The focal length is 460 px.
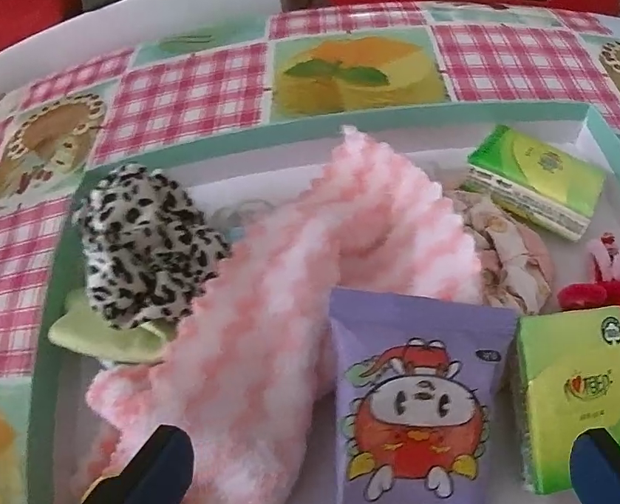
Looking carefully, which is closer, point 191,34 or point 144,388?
point 144,388

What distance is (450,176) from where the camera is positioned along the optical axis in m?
0.23

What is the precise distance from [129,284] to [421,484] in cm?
12.1

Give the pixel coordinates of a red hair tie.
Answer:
(613, 286)

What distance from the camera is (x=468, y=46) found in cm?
29.3

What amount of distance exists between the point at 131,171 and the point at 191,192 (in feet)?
0.24

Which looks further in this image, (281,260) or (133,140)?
(133,140)

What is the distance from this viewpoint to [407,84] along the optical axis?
0.28 m

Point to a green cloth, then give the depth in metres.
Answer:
(103, 337), 0.169 metres

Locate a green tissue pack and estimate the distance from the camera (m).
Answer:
[580, 404], 0.126 m

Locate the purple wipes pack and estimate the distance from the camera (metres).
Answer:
(406, 434), 0.130 metres

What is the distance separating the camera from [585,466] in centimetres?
8.1

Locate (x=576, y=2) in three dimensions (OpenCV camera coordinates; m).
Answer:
(0.278, -0.287, 0.383)

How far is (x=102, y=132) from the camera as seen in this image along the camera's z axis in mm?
303

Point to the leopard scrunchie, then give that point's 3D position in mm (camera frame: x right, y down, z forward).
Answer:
(140, 249), at (-62, -2, 158)

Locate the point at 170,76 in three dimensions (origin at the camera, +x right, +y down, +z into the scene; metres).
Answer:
(-0.110, -0.135, 0.321)

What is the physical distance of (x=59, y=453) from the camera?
16.8cm

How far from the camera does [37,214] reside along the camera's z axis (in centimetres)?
27.2

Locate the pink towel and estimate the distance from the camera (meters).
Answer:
[281,308], 0.154 meters

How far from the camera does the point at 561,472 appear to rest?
12.0cm

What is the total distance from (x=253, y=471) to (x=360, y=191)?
134mm

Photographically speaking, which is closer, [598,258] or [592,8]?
[598,258]

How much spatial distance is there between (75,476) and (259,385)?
0.11 meters
